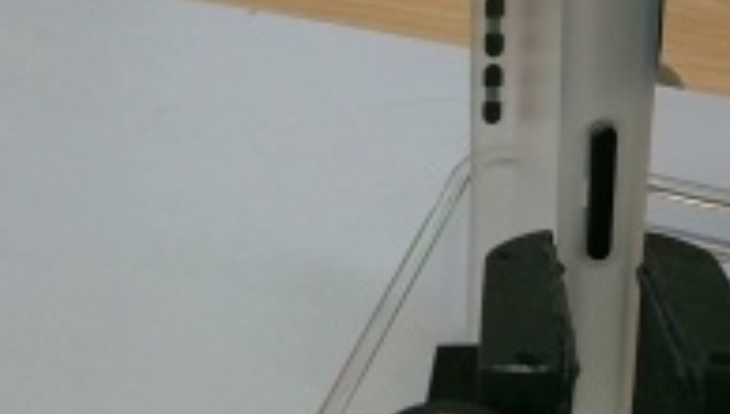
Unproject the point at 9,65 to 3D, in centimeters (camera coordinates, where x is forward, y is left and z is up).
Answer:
(35.5, 13.6, 5.4)

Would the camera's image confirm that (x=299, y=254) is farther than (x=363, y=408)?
Yes

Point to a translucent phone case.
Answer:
(570, 43)

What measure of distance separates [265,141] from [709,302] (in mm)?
224

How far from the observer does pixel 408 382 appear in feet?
0.71

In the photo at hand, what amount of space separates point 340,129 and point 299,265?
0.191 ft

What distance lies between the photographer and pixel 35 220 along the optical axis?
0.29 meters

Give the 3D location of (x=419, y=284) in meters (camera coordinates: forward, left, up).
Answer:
(0.237, -0.016, -0.022)

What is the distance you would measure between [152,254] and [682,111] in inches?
6.90

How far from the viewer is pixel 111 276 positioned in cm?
26.7

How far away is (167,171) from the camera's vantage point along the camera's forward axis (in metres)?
0.29

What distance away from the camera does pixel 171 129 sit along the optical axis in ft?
1.01

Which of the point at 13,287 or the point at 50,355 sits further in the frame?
the point at 13,287

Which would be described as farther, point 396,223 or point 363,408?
point 396,223

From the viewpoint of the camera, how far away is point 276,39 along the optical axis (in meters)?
0.33

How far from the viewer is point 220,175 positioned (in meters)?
0.29

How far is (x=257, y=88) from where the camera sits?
0.31m

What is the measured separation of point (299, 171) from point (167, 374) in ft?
0.26
